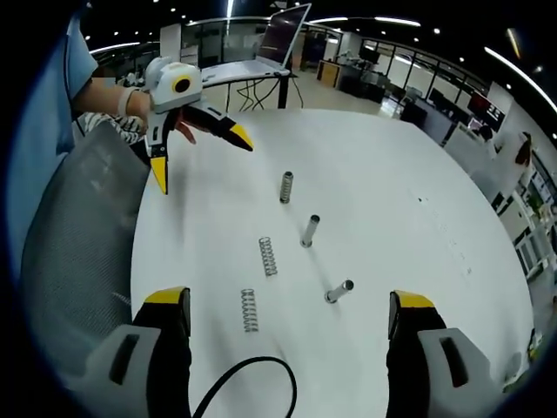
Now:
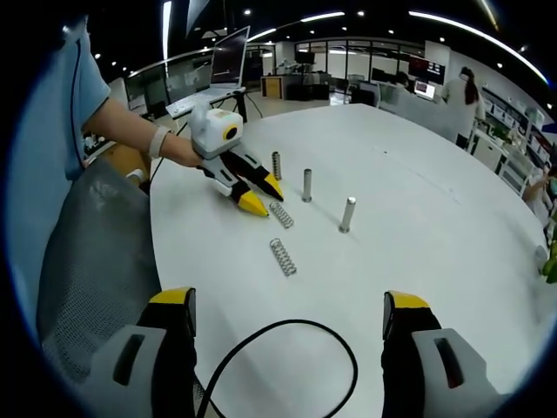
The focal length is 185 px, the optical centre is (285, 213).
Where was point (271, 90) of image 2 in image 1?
[326, 76]
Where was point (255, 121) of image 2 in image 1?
[293, 110]
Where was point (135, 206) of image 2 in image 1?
[130, 181]
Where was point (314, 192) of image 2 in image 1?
[319, 232]
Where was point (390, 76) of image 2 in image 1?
[448, 102]
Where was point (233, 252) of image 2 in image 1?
[203, 280]
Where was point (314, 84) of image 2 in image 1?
[371, 84]
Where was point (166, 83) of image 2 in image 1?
[224, 39]
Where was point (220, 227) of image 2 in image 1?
[200, 243]
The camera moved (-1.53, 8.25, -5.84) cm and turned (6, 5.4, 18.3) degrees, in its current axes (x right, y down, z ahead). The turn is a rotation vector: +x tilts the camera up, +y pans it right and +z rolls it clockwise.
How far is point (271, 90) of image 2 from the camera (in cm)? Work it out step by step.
Same point in image 1: (326, 76)
Lens distortion: too large to triangulate
Depth by eye ≈ 427.3 cm
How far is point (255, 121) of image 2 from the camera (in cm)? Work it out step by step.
Same point in image 1: (293, 110)
Lens distortion: too large to triangulate
Depth by eye ≈ 66.6 cm
